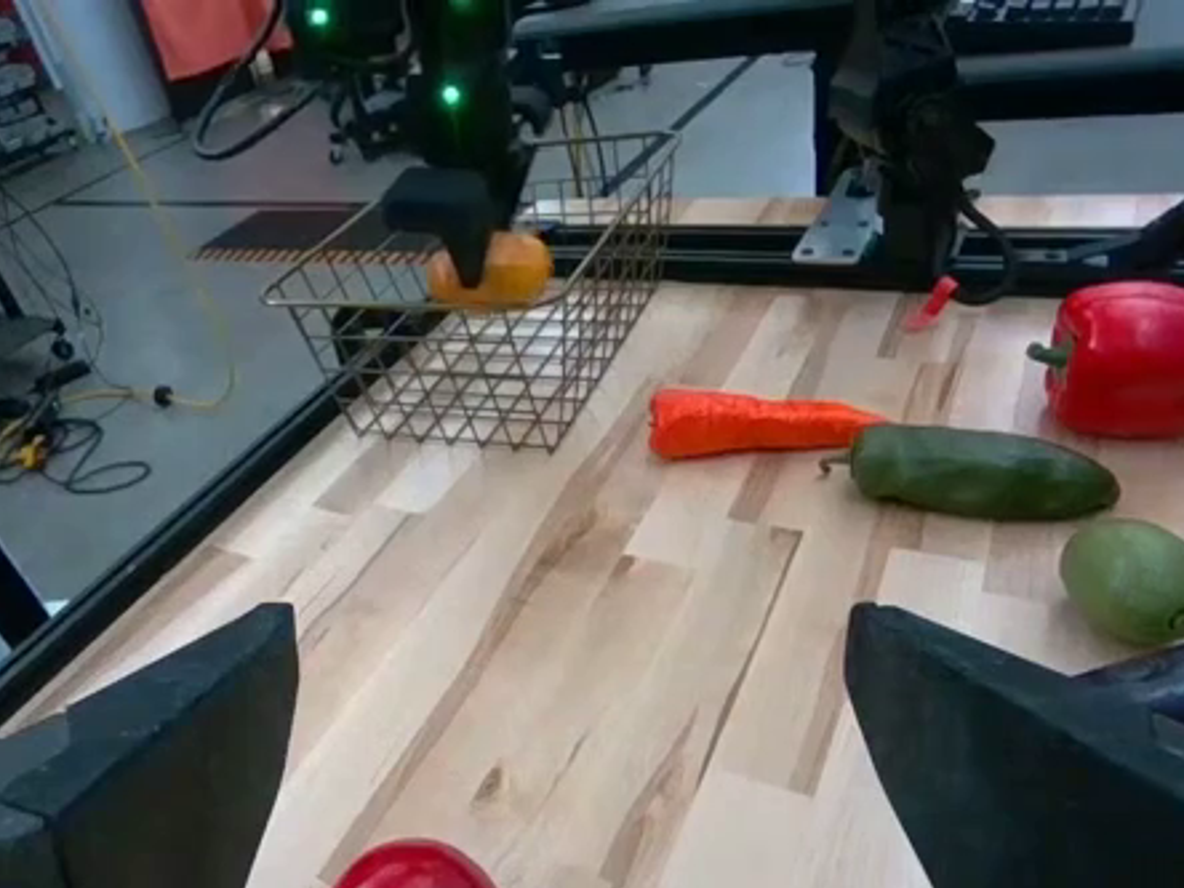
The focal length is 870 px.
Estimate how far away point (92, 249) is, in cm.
409.5
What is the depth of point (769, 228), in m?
0.738
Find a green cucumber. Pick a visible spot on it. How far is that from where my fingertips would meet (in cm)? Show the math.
Where the fingertips would meet: pixel (578, 638), depth ≈ 11.0 cm
Green cucumber: pixel (980, 476), depth ≈ 43.4 cm
Forward = object depth - fingertip depth = 43.4 - 11.0 = 32.4 cm
Right of the fingertips ≈ 23.4 cm
Down from the fingertips ≈ -2.5 cm
Distance = √(forward² + right² + down²) = √(32.4² + 23.4² + (-2.5)²) = 40.0 cm
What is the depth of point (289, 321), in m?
2.969
